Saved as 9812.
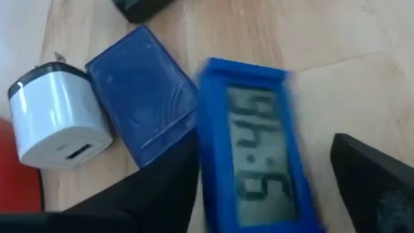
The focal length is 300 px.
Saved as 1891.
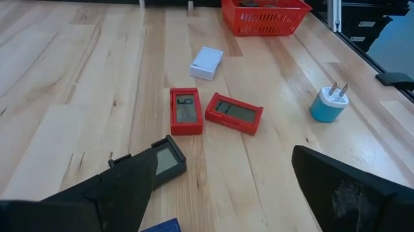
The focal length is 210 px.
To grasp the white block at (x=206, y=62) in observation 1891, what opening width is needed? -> Somewhere near 3.5 cm.
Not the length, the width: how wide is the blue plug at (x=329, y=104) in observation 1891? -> It measures about 3.3 cm.
